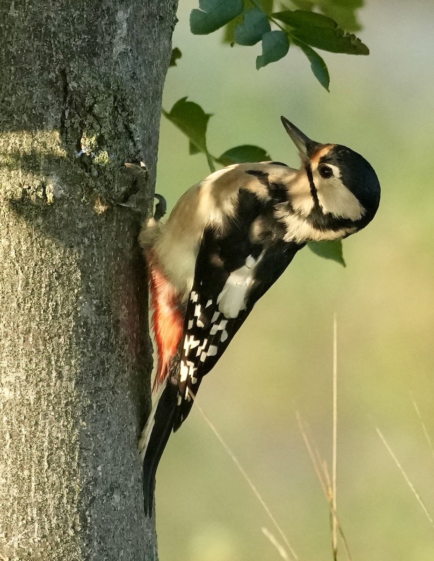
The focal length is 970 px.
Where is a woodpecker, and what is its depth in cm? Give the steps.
Position in the image: (237, 262)
Opposite edges: (145, 509), (321, 145)
Apparent span = √((321 − 145)² + (509 − 145)²) = 404 px
Physical span ≈ 22.7 cm
Distance from the camera = focal length × physical span ÷ apparent span = 970 × 22.7 ÷ 404 = 54.5 cm
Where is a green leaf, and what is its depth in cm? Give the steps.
Position in the image: (321, 32)
Opposite edges: (273, 14), (368, 53)
Apparent span = √((368 − 273)² + (53 − 14)²) = 103 px
Physical span ≈ 4.9 cm
Distance from the camera = focal length × physical span ÷ apparent span = 970 × 4.9 ÷ 103 = 46.1 cm
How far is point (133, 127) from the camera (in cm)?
45.6
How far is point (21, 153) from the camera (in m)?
0.424
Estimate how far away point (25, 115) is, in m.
0.423
